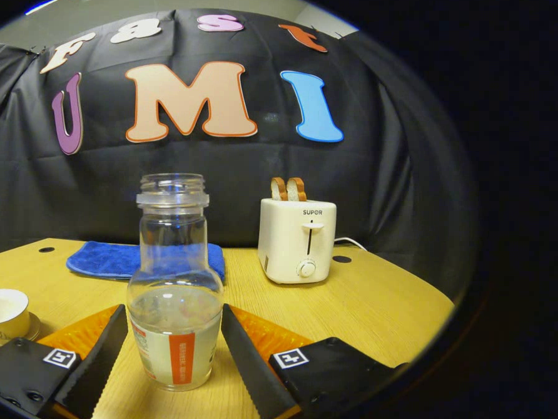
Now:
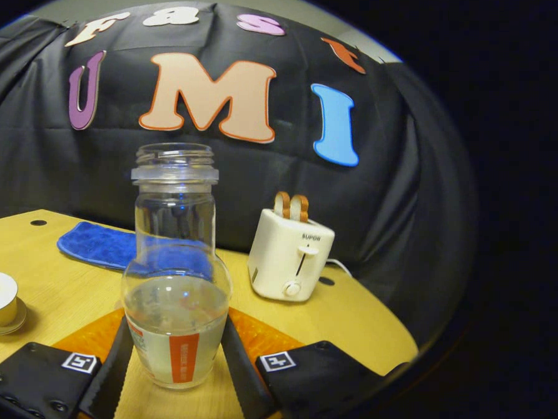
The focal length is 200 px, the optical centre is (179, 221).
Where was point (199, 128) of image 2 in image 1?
[184, 133]
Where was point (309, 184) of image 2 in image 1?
[301, 166]
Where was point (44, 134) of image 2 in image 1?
[38, 164]
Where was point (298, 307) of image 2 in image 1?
[318, 288]
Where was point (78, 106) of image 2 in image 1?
[65, 131]
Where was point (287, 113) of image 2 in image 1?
[263, 103]
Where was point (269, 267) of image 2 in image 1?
[279, 252]
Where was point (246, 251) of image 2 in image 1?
[255, 244]
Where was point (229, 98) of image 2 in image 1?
[206, 100]
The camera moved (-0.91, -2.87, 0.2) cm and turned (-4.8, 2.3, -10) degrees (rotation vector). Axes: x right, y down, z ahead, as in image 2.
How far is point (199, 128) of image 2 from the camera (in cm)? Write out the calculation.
Same point in image 1: (184, 133)
Lens distortion: too large to triangulate
Estimated depth ≈ 45.7 cm
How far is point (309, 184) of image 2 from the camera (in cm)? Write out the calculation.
Same point in image 1: (301, 166)
Lens distortion: too large to triangulate
Estimated depth ≈ 42.3 cm
